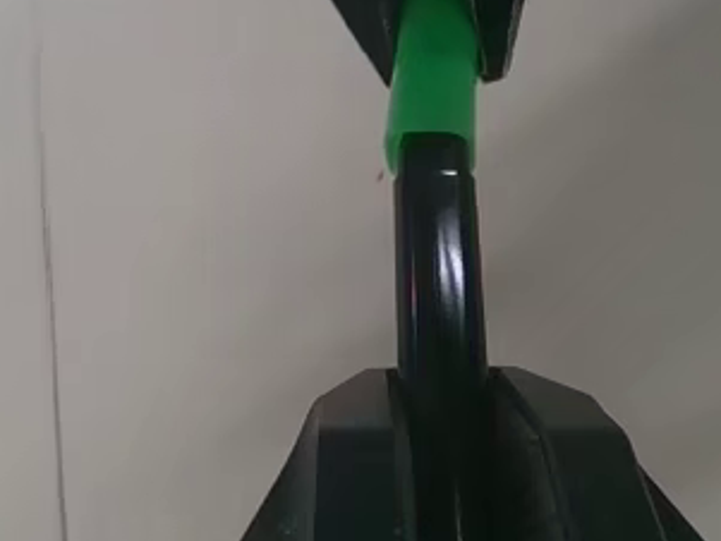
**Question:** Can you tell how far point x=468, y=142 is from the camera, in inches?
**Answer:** 4.0in

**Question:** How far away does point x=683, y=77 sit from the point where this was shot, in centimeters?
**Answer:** 17.8cm

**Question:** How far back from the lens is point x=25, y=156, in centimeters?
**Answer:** 34.9cm

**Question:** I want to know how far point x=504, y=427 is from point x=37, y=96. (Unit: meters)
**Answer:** 0.321m

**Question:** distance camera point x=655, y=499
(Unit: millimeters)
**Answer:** 69mm

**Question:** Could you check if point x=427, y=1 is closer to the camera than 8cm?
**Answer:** No

